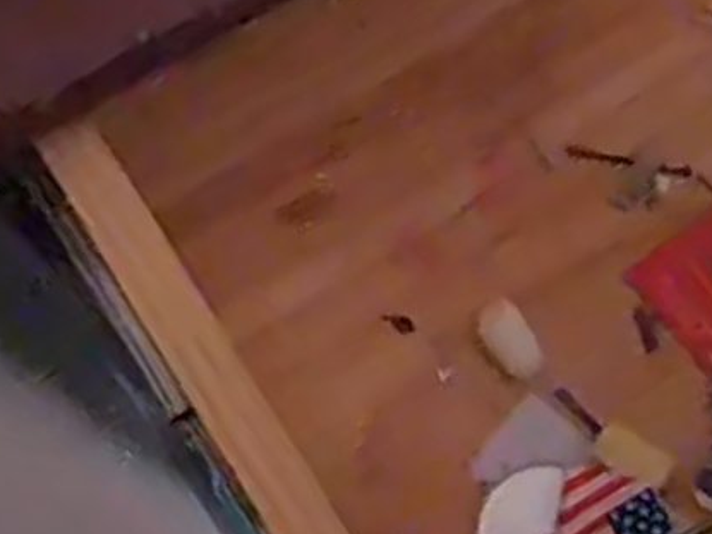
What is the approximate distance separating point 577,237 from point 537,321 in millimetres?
35

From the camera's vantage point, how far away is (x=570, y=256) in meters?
0.396

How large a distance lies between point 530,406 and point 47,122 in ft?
0.579

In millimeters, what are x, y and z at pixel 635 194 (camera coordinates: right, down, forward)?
(100, -26, 406)

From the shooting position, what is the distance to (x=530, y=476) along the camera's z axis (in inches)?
14.66

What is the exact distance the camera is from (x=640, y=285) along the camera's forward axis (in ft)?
1.296

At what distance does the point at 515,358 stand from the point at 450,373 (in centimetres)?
2.3

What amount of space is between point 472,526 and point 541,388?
52 mm

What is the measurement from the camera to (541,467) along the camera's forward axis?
0.373 meters

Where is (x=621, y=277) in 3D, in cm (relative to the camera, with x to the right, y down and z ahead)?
(9.3, 0.4, 39.5)

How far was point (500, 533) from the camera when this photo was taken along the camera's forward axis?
36.5cm

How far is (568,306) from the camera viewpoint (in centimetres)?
39.1

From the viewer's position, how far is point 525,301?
39.1 centimetres

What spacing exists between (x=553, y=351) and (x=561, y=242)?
39 millimetres

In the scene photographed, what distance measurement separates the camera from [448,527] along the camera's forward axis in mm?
367

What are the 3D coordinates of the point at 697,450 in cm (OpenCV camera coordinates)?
(11.5, 6.1, 37.6)

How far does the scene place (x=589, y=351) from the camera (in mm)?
387
